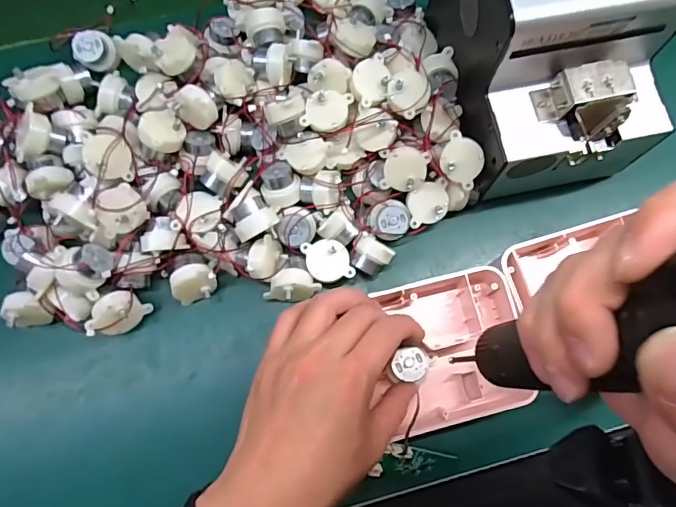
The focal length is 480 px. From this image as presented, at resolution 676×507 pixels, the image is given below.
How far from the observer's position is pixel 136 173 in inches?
14.76

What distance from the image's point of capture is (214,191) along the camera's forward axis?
366 mm

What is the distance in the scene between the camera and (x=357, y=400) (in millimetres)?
261

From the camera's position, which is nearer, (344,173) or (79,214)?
(79,214)

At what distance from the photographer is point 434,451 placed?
12.87 inches

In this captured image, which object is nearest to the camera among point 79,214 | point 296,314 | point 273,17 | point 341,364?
point 341,364

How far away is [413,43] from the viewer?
393 mm

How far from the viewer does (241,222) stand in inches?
13.48

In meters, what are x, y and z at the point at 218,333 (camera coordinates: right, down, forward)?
(-0.092, 0.062, 0.378)

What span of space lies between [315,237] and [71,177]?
7.49 inches

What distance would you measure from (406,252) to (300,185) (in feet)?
0.33

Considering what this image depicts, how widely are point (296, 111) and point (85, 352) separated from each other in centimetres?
24.0

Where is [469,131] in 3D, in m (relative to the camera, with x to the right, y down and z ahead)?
(0.103, -0.095, 0.364)

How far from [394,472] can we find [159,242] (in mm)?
236

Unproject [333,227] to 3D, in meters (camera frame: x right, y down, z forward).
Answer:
(-0.003, -0.020, 0.361)

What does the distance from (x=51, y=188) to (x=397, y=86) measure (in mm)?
267

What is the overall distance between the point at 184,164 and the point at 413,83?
0.19 meters

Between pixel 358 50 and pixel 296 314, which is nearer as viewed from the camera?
pixel 296 314

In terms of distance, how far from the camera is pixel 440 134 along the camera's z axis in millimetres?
353

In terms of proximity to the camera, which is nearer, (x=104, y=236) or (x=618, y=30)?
(x=618, y=30)

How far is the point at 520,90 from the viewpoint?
32.4cm

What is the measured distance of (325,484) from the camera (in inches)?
9.83

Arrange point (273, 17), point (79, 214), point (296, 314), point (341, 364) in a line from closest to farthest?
point (341, 364) → point (296, 314) → point (79, 214) → point (273, 17)
